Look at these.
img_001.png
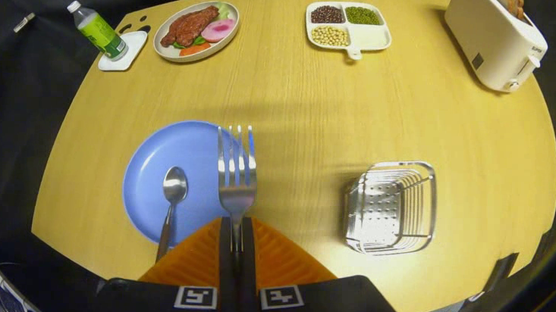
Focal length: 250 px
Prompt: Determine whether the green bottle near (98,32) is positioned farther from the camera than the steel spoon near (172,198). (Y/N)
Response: Y

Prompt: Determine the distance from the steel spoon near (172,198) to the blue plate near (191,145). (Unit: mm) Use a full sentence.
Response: From the steel spoon near (172,198) to the blue plate near (191,145) it is 97 mm.

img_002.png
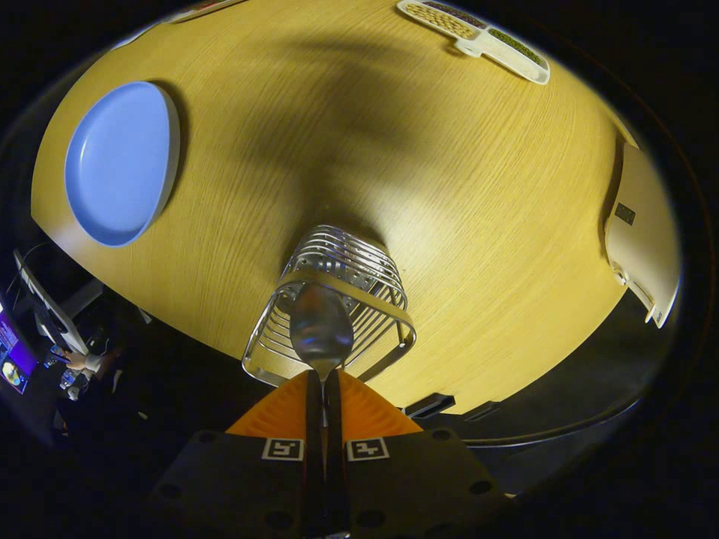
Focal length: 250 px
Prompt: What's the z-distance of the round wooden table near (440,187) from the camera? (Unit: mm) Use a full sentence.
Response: The z-distance from the camera to the round wooden table near (440,187) is 164 mm.

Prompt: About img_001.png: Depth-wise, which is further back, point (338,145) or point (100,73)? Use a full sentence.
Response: Between point (100,73) and point (338,145), the one that lies farther from the camera is point (100,73).

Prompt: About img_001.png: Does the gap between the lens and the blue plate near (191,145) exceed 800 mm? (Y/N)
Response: N

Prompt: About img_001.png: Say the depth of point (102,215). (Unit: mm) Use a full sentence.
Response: Looking through the camera, point (102,215) is about 345 mm away.

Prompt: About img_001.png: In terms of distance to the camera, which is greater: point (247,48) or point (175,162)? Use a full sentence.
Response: Of point (247,48) and point (175,162), the more remote from the camera is point (247,48).

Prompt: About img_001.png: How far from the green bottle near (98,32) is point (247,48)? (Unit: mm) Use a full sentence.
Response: The segment joining point (247,48) and the green bottle near (98,32) has a length of 367 mm.

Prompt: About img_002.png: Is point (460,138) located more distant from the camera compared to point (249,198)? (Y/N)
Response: N

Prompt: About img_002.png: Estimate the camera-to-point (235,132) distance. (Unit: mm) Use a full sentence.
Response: Measured from the camera, point (235,132) is 140 mm away.

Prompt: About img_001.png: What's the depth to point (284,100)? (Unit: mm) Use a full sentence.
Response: The z-distance from the camera to point (284,100) is 370 mm.

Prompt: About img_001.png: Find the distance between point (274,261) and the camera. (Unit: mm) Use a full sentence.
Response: Seen from the camera, point (274,261) lies at a depth of 99 mm.

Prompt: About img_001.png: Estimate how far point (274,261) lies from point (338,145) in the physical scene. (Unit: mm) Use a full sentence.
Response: A string stretched from point (338,145) to point (274,261) would measure 251 mm.

